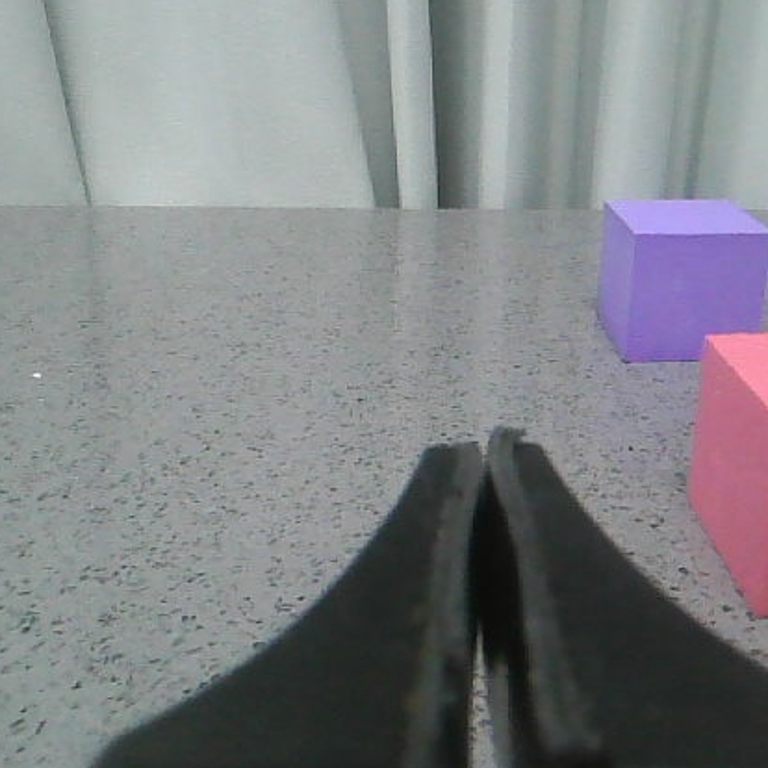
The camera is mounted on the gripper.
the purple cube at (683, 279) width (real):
79 millimeters
